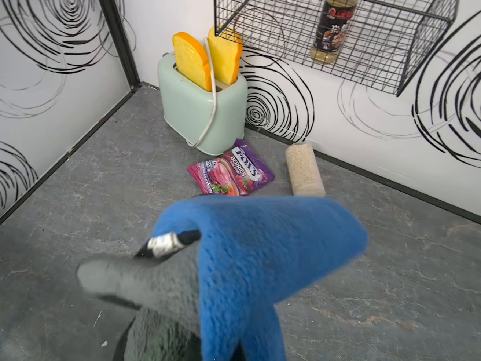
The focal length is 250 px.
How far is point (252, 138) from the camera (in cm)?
66.8
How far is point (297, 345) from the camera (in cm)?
43.1
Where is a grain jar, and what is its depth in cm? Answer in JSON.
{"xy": [306, 170], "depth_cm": 54.3}
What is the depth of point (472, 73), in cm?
39.7
